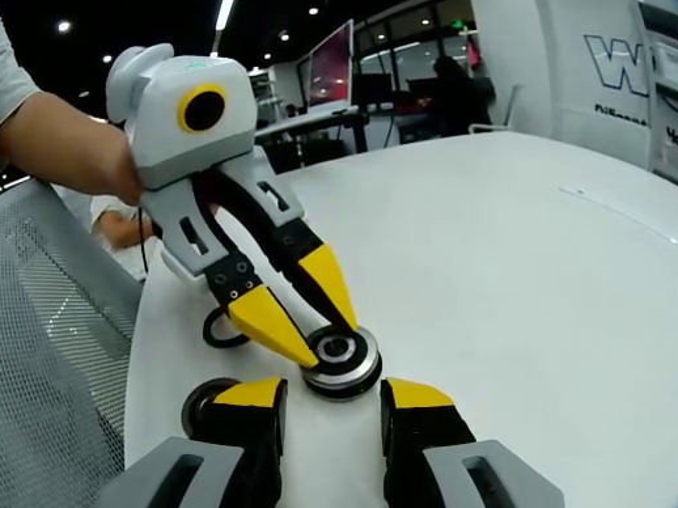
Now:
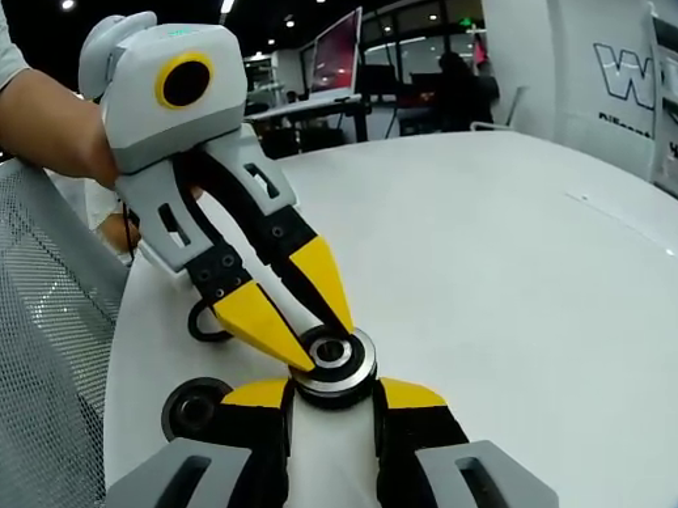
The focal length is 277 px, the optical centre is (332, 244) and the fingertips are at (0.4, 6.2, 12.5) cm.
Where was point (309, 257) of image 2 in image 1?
[316, 262]
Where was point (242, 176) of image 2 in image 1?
[256, 192]
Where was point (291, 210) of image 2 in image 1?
[300, 222]
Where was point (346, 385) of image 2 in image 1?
[349, 377]
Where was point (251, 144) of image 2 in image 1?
[263, 164]
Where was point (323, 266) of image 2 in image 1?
[330, 270]
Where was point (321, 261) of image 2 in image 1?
[327, 266]
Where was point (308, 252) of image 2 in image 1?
[315, 257]
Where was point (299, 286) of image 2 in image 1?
[308, 289]
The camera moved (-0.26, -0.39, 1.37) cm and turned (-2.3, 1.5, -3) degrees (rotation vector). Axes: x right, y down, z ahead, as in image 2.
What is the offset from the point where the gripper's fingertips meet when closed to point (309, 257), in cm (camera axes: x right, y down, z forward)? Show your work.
Same point in image 1: (316, 262)
Lens distortion: small
Without the rotation = (316, 262) rotated by (2.3, -1.5, 3) degrees = (308, 250)
Disparity in y = 250 - 257 = -7 px, too small to triangulate
Estimated depth ≈ 13.2 cm
Right of the camera = (x - centre x) × depth / focal length = (309 - 332) × 13.2 / 277 = -1.1 cm
Down from the camera = (y - centre y) × depth / focal length = (257 - 244) × 13.2 / 277 = 0.6 cm
Offset = (right, down, depth) - fingertips = (-1.1, 0.6, 13.2) - (0.4, 6.2, 12.5) = (-1.5, -5.6, 0.7) cm
Would the fingertips close on that exact spot? no
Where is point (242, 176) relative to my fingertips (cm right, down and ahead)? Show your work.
Same point in image 1: (256, 192)
Lens distortion: small
Without the rotation = (256, 192) rotated by (2.3, -1.5, 3) degrees = (251, 176)
Disparity in x = 251 - 242 = 9 px, too small to triangulate
Estimated depth ≈ 13.5 cm
Right of the camera ≈ -4.7 cm
Down from the camera ≈ -3.5 cm
Offset = (right, down, depth) - fingertips = (-4.7, -3.5, 13.5) - (0.4, 6.2, 12.5) = (-5.1, -9.7, 1.0) cm
Would the fingertips close on that exact spot? no
